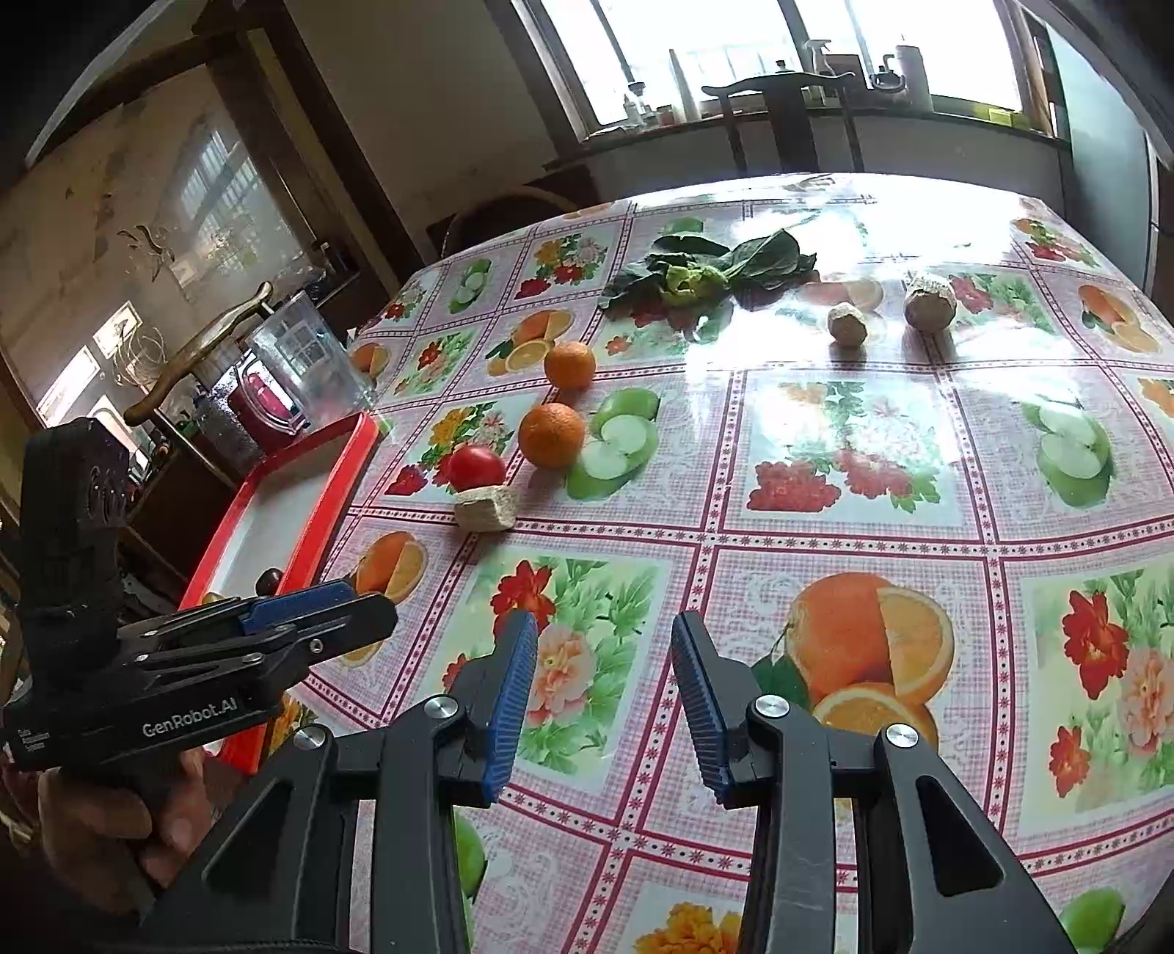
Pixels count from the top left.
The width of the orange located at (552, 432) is 36 mm.
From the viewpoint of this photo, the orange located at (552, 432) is 231 mm away.
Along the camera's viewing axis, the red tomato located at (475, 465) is 239 mm out.
